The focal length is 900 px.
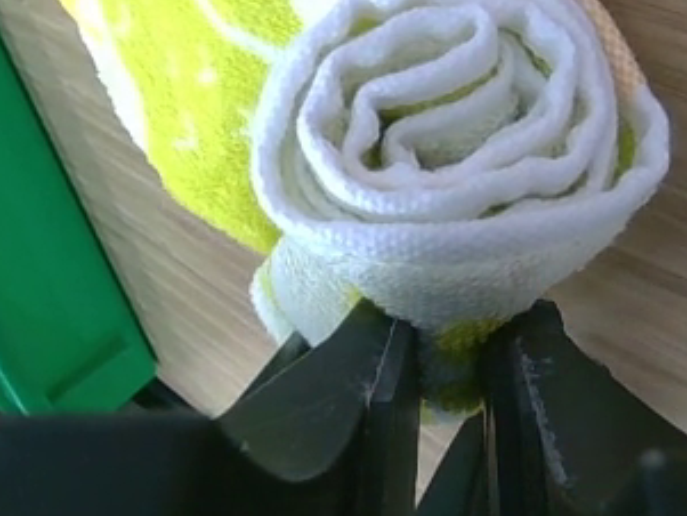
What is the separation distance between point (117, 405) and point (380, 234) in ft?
1.16

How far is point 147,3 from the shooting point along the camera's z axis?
18.6cm

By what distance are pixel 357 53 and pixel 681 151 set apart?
5.0 centimetres

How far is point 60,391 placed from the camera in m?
0.41

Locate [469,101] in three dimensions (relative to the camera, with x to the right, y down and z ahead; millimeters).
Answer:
(16, -19, 109)

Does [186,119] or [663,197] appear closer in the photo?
[663,197]

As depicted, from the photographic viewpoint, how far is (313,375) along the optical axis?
95 millimetres

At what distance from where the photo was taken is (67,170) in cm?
37.6

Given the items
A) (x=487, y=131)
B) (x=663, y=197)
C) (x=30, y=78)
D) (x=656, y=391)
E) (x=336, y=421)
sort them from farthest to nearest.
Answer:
1. (x=30, y=78)
2. (x=656, y=391)
3. (x=663, y=197)
4. (x=487, y=131)
5. (x=336, y=421)

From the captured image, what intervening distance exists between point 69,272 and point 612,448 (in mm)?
346

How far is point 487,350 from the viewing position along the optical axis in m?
0.12

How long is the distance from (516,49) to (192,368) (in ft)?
1.06

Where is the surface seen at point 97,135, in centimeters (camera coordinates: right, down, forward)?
(-8.5, -4.3, 32.3)

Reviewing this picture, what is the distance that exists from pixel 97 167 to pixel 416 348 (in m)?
0.25

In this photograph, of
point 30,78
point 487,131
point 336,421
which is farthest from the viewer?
point 30,78

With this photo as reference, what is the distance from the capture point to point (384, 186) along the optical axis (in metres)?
0.10

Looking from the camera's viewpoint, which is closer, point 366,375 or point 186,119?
point 366,375

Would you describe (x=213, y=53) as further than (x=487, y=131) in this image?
Yes

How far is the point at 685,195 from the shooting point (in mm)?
128

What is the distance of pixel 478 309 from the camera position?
11.1 cm

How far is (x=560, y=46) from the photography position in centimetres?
10.7

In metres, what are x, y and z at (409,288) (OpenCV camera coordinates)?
(0.008, 0.004, 0.108)
